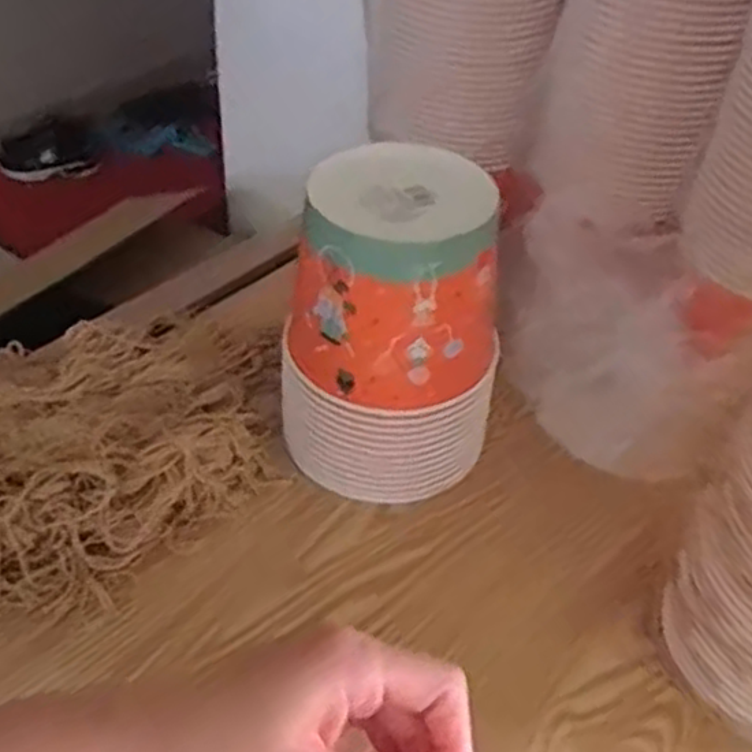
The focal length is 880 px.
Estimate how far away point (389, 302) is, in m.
0.584
